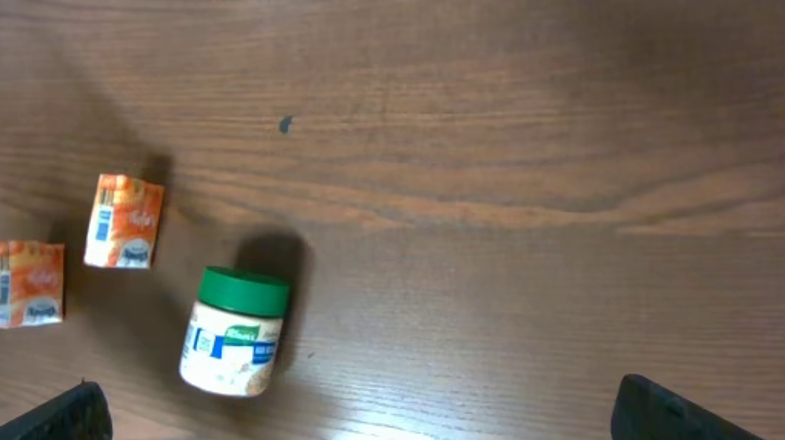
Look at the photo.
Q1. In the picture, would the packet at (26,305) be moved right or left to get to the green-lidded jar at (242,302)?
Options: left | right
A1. right

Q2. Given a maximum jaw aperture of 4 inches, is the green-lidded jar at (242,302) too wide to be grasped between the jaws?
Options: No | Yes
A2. No

